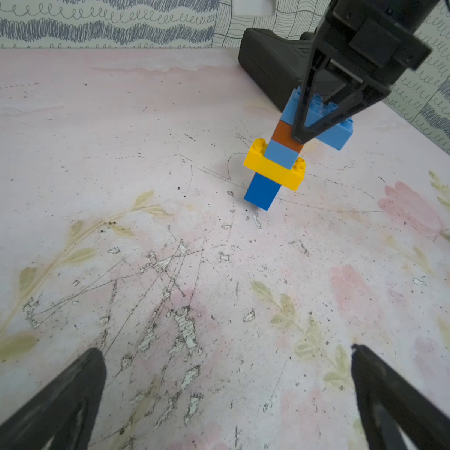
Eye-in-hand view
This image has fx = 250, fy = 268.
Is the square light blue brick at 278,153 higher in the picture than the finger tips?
Yes.
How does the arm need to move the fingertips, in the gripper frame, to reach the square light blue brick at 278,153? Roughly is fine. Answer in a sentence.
It needs 5 cm to the right, 3 cm up and 20 cm forward.
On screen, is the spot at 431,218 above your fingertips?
Yes.
